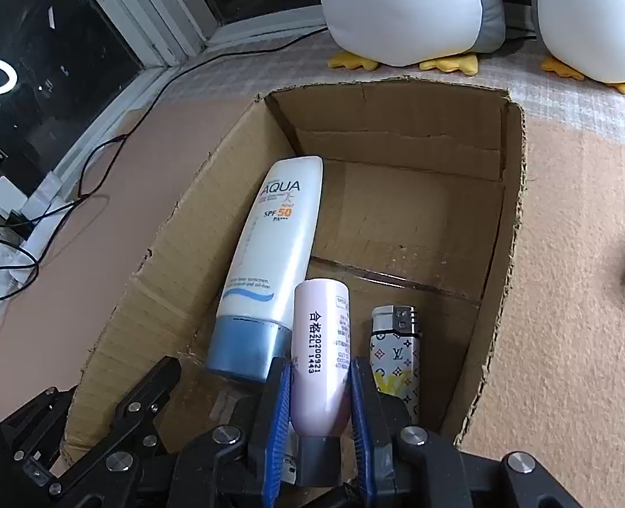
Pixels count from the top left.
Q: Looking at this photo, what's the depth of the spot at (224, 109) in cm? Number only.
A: 36.7
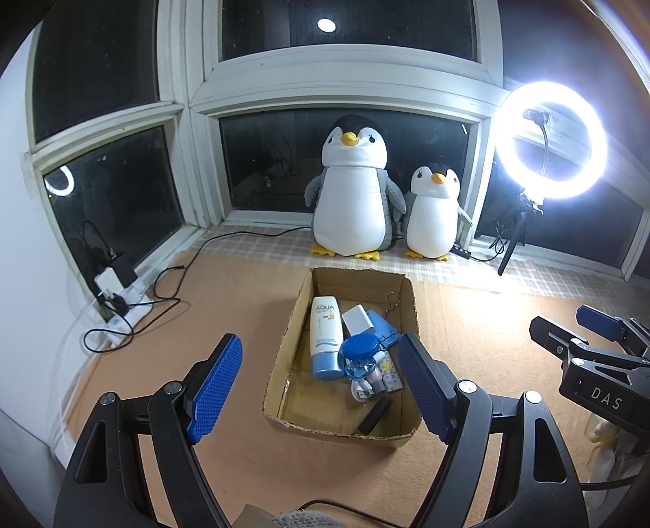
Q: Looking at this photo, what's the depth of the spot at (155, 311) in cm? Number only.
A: 42.3
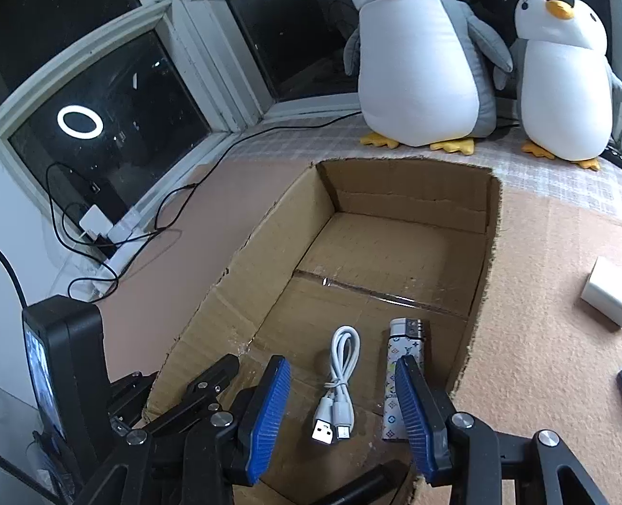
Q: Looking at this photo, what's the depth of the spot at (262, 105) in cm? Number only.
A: 60.5
